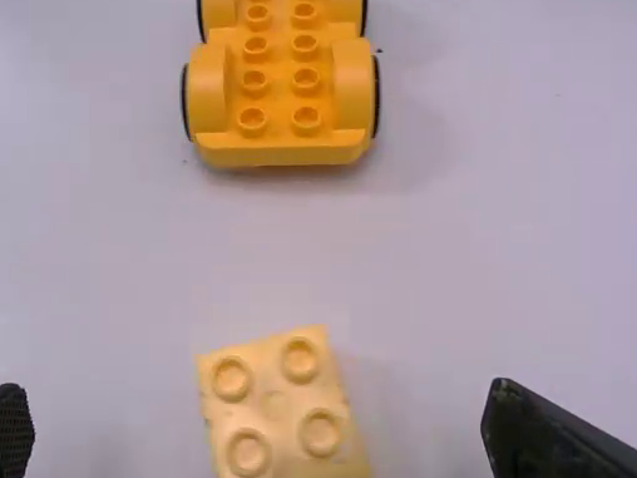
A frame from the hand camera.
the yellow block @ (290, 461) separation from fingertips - 1.8 cm
